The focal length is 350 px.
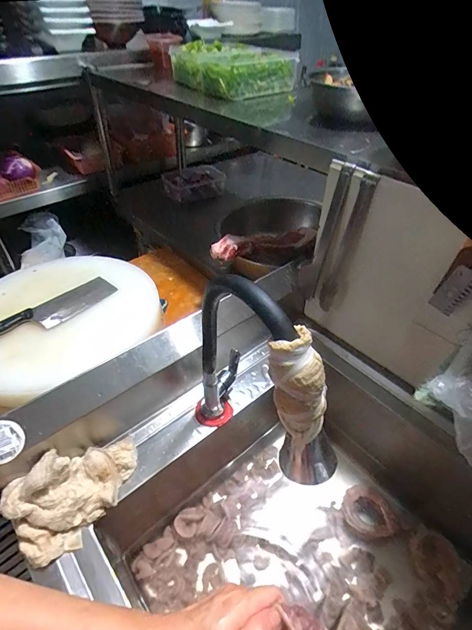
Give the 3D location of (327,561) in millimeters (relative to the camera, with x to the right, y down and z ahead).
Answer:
(147, 393, 562)

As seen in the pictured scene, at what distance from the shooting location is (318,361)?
0.277 metres

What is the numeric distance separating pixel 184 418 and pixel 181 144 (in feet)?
3.123

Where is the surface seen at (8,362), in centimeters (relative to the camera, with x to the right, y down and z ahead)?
(-40.5, 8.5, 62.8)

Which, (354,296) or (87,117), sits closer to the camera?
(354,296)

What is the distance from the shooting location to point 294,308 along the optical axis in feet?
2.108

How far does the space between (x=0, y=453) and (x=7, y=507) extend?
0.062 metres

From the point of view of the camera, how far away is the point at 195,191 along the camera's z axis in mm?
1097

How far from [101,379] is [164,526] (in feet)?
0.979

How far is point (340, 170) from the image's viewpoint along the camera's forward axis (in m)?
0.484

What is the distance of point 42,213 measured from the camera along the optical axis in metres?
1.046

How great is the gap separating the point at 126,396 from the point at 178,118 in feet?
3.002

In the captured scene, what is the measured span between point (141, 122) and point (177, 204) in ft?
0.795

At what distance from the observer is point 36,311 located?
0.674 m

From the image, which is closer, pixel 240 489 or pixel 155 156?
pixel 240 489

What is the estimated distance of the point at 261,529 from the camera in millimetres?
586

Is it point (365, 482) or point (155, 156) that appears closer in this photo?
point (365, 482)

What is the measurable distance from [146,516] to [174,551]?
97 millimetres

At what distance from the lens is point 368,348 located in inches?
23.36

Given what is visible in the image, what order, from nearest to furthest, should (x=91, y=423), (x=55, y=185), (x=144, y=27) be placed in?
(x=91, y=423) < (x=144, y=27) < (x=55, y=185)

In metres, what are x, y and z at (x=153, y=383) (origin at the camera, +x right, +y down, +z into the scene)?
(-0.119, 0.100, 0.511)

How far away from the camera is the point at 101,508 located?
1.454 ft

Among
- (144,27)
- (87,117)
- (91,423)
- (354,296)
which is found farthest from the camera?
(87,117)
